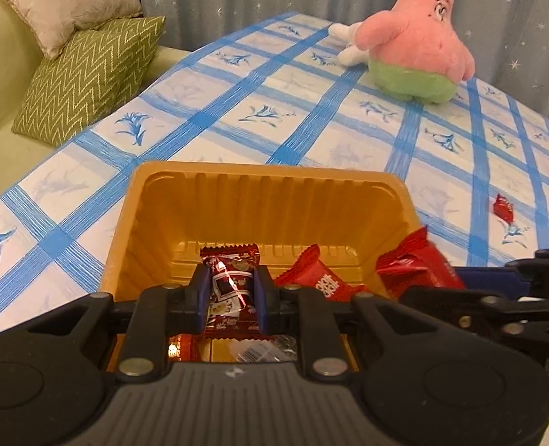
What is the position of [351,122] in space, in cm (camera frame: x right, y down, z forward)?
(10.4, -13.0, 41.2)

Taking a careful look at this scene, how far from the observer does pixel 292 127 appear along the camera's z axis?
15.35 inches

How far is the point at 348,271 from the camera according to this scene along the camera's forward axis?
273 millimetres

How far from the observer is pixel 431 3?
37.0 cm

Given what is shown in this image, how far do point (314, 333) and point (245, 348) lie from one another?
13.3 cm

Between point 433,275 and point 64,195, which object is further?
point 64,195

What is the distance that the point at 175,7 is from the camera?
90.7 cm

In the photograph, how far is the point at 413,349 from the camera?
6.8 centimetres

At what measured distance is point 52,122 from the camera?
2.338 ft

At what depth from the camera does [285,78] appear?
463mm

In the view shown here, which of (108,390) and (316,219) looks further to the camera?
(316,219)

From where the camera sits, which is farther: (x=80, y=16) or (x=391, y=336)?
(x=80, y=16)

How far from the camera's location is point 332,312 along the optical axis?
0.10m

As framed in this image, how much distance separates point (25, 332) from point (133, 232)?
0.467 feet

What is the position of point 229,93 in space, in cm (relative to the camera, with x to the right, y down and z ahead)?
(-6.0, -17.5, 42.1)

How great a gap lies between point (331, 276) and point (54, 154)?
0.32 m

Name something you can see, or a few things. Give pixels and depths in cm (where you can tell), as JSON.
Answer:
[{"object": "orange plastic tray", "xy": [265, 195], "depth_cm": 25.0}, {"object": "table", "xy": [287, 119], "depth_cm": 39.9}, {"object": "dark red snack packet", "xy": [229, 266], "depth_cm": 15.7}, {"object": "red wrapped candy", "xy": [325, 281]}]

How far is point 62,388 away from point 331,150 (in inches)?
14.19
